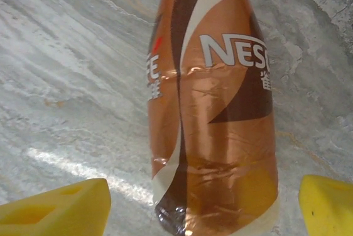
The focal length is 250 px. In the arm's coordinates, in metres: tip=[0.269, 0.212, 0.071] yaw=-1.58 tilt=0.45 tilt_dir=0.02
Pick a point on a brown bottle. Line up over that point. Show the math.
Brown bottle: pixel (210, 115)
Where the gripper would land: (204, 188)
Error right in the picture: about 0.003 m
Error up in the picture: about 0.028 m
Picture right, in the arm's axes = (cos(yaw), sin(yaw)) = (cos(-1.58), sin(-1.58)) = (-0.009, -1.000)
Picture up, in the arm's axes = (-sin(yaw), cos(yaw)) = (1.000, -0.009)
Move = error right * picture right + error up * picture up = 0.003 * (-0.009, -1.000) + 0.028 * (1.000, -0.009) = (0.028, -0.003) m
New position = tip + move = (0.269, 0.212) + (0.028, -0.003) = (0.297, 0.209) m
Length of the move = sqrt(0.028^2 + (-0.003)^2) = 0.028 m
Lined up already (within 0.02 m)? 0.028 >= 0.02, so no
